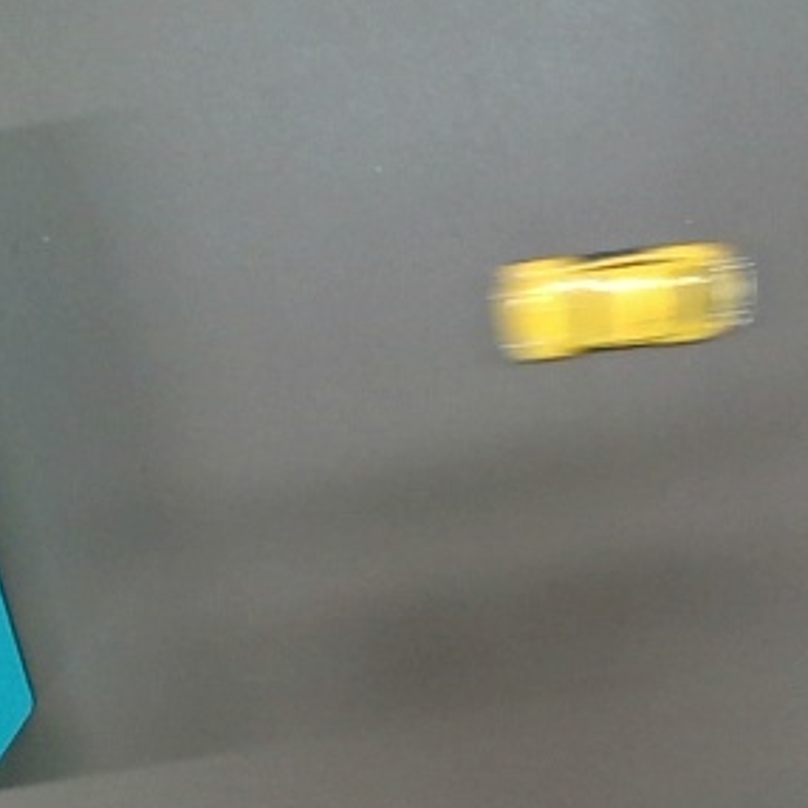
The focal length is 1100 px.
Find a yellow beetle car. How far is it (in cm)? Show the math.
Position in the image: (685, 292)
Edges: (496, 315), (754, 283)
Size in the image = sqrt((754 - 496)**2 + (315 - 283)**2) = 260 px
Physical size ~ 12.6 cm
Depth = focal length * physical size / size in the image = 1100 * 12.6 / 260 = 53.3 cm
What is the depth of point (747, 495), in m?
0.555
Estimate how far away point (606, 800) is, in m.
0.594
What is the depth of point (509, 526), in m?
0.561
